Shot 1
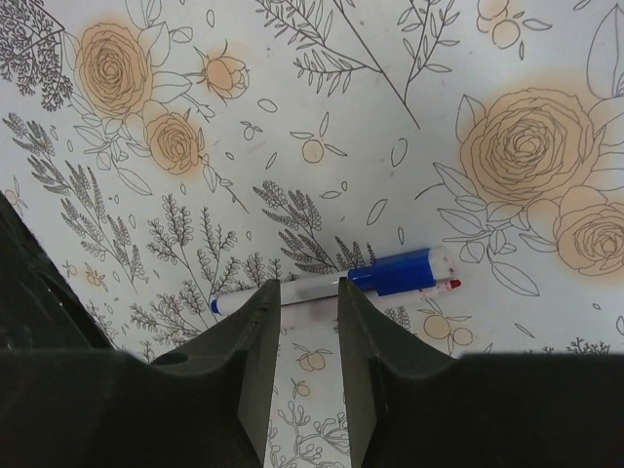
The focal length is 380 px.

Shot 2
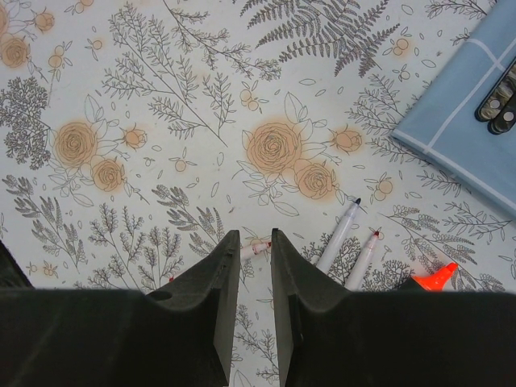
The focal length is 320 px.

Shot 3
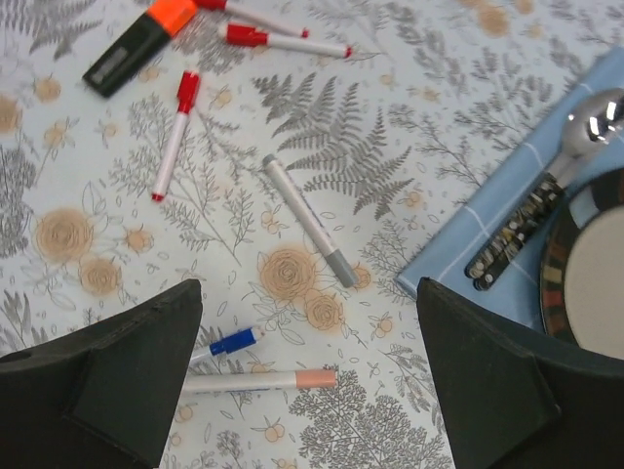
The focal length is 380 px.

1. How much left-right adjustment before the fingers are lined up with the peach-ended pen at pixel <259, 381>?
Approximately 3.8 centimeters left.
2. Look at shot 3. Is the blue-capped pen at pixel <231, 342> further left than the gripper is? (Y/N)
Y.
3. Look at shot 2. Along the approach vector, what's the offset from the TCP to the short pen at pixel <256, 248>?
The short pen at pixel <256, 248>: 4.2 centimeters.
